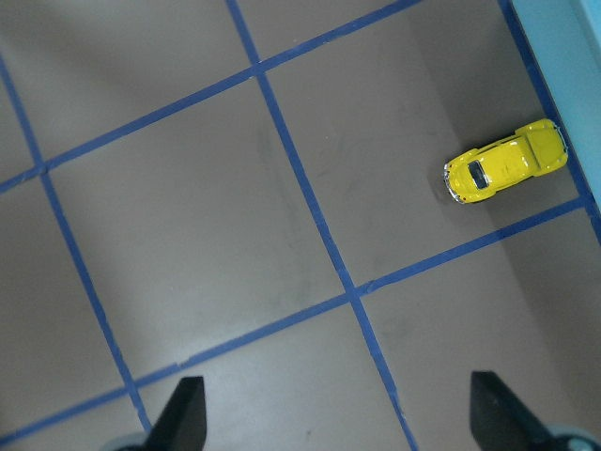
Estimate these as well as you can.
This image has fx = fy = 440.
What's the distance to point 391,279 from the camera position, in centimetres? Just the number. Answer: 42.9
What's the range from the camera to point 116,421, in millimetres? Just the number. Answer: 454
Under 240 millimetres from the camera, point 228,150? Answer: no
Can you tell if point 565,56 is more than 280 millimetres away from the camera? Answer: yes
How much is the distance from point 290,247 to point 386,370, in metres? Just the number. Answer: 0.154
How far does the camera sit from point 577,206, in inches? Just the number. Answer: 16.3
